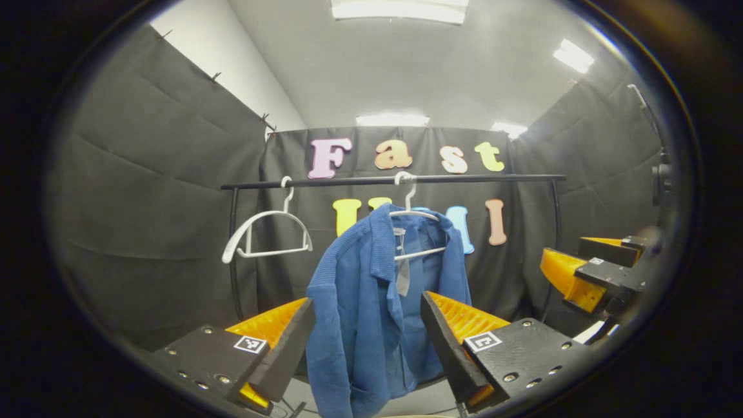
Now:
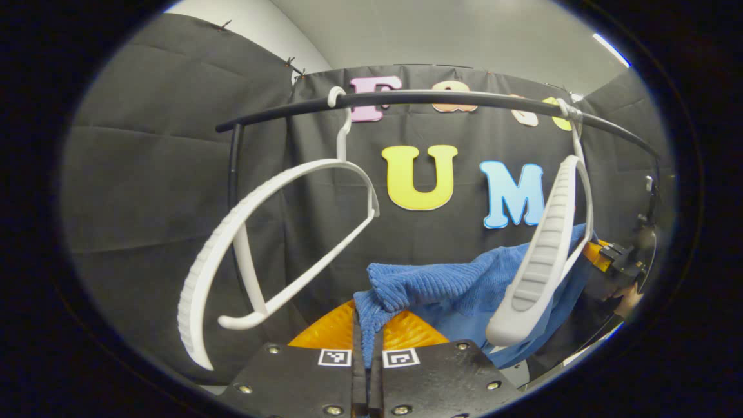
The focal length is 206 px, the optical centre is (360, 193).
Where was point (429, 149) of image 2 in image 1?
[370, 201]
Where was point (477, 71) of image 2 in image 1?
[417, 127]
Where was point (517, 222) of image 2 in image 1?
hidden
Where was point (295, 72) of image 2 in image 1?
[269, 128]
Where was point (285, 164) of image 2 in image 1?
[257, 209]
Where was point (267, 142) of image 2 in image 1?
[245, 191]
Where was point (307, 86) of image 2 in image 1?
[277, 144]
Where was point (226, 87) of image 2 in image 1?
[216, 142]
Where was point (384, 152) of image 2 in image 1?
[334, 204]
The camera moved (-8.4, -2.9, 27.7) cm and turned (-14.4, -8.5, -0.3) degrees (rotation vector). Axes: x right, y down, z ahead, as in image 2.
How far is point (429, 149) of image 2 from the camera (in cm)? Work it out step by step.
In image 1: (370, 201)
Lens distortion: too large to triangulate
Depth by eye ≈ 84.4 cm
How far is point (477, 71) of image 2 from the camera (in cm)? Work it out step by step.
In image 1: (417, 127)
Lens distortion: too large to triangulate
Depth by eye ≈ 86.0 cm
